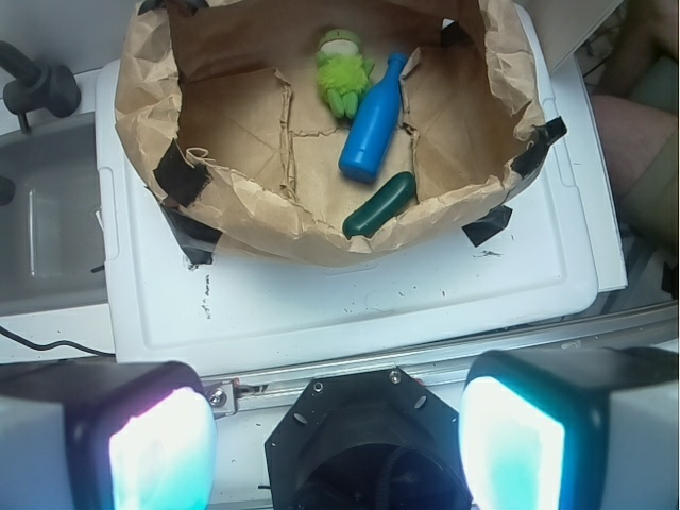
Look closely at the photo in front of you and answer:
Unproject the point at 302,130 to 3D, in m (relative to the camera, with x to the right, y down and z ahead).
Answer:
(-0.018, -0.112, 0.300)

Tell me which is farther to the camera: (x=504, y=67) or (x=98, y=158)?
(x=98, y=158)

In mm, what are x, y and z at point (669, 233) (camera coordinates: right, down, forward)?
(467, -36, 424)

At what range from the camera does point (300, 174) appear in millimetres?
297

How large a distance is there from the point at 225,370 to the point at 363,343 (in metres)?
0.12

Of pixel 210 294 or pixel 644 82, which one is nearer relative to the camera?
pixel 210 294

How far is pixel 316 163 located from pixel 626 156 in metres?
0.44

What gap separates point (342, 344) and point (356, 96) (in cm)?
20.2

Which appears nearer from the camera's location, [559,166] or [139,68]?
[139,68]

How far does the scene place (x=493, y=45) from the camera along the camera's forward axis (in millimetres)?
195

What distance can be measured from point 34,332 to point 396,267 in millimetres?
328

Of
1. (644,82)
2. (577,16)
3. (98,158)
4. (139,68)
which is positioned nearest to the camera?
(139,68)

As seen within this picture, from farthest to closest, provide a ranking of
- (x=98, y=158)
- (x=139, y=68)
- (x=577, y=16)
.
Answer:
(x=98, y=158)
(x=577, y=16)
(x=139, y=68)

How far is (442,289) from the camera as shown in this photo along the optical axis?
285mm

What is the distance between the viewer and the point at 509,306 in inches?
11.11

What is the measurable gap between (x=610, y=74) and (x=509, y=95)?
657 millimetres

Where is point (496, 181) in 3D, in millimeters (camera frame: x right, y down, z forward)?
(85, -39, 170)

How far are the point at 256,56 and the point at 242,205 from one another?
7.77 inches

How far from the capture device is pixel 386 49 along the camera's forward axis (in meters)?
0.30

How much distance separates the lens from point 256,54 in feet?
0.98

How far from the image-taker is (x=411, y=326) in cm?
28.3

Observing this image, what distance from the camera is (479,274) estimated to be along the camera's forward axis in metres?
0.28

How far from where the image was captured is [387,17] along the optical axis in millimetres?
285
